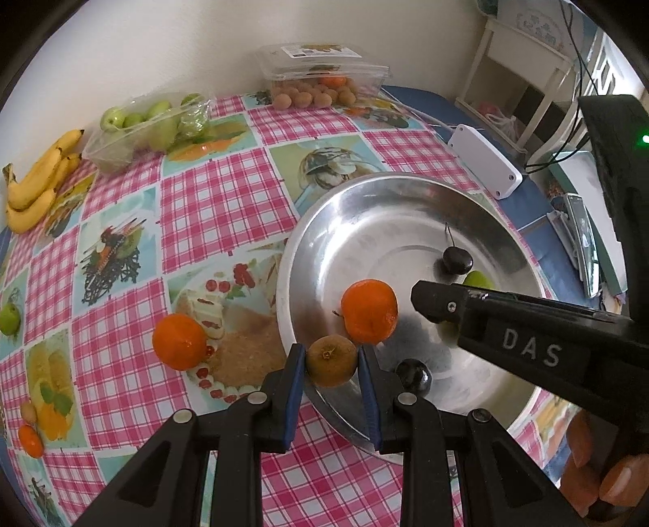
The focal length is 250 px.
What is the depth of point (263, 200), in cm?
21.3
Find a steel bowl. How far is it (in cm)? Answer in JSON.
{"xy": [364, 211], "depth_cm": 20.4}
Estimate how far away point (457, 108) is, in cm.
40.3
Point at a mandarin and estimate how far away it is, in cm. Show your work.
Location: (368, 310)
Edge pixels: (340, 312), (398, 312)
Apparent span = 398 − 340 = 58 px
Actual span ≈ 3.6 cm
Depth = focal length × actual span / apparent span = 250 × 3.6 / 58 = 15.5 cm
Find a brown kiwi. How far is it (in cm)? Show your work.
Location: (331, 361)
Edge pixels: (332, 334), (332, 387)
Apparent span = 387 − 334 = 53 px
Actual span ≈ 2.6 cm
Depth = focal length × actual span / apparent span = 250 × 2.6 / 53 = 12.3 cm
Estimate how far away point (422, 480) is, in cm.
4.3
